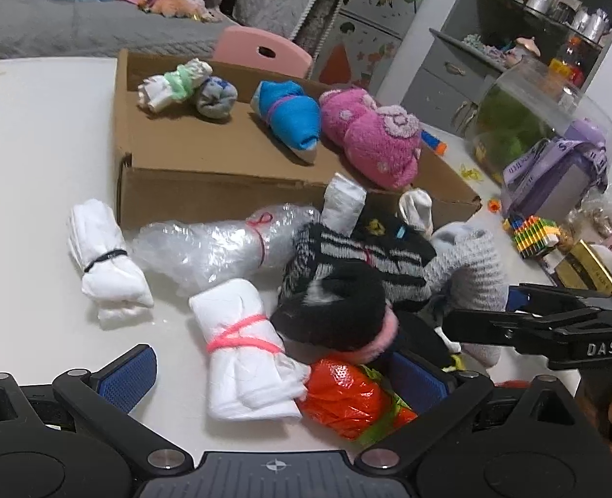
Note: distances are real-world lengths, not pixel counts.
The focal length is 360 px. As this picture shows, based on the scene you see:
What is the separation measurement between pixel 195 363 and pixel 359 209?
0.126 meters

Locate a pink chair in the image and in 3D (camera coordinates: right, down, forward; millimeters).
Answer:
(262,51), at (-102, -514, 841)

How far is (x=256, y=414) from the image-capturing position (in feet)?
0.410

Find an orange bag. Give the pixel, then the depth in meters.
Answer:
(345, 394), 0.138 meters

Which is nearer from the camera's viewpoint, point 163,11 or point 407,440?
point 407,440

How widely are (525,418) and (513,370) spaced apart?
222 mm

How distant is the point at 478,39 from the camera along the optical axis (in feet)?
3.774

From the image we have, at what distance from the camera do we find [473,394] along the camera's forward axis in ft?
0.272

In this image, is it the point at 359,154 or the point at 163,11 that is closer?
the point at 359,154

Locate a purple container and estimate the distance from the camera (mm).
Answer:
(554, 171), 405 mm

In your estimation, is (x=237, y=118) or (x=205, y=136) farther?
(x=237, y=118)

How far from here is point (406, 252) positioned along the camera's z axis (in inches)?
8.13

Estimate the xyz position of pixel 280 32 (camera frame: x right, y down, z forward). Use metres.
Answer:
(-0.066, -0.669, 0.975)

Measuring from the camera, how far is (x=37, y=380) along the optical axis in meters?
0.115

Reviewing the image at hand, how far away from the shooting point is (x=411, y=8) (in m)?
1.280

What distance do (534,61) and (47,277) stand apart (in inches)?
30.07

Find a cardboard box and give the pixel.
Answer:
(198, 184)

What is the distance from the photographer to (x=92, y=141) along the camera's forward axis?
24.3 cm

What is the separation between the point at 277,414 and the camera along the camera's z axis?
12.5cm

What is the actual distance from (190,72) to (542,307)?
354mm

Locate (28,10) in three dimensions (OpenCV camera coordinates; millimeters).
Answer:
(-834, -771, 691)

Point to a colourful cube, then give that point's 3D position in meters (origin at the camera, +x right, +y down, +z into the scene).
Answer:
(534, 233), at (0.289, -0.022, 0.392)

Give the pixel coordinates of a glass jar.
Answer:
[519, 118]
